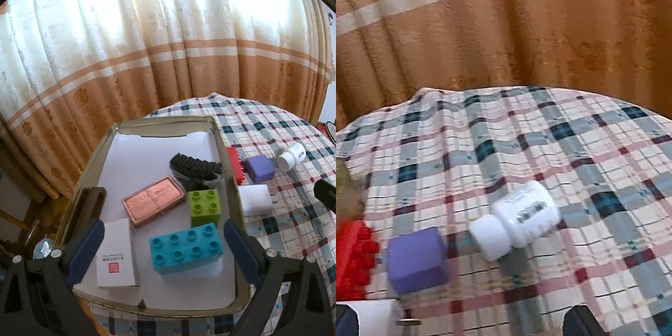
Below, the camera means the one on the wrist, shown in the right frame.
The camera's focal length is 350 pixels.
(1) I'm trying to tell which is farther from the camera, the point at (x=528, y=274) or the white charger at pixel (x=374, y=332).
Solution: the point at (x=528, y=274)
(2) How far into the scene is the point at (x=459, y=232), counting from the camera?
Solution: about 25.7 centimeters
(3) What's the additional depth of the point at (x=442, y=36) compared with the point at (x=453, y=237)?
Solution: about 30.3 centimeters
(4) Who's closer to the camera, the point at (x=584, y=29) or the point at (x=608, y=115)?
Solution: the point at (x=608, y=115)
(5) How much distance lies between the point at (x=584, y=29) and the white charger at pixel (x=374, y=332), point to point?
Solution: about 66.4 centimeters
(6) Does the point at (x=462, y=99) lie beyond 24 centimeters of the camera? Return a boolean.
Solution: true
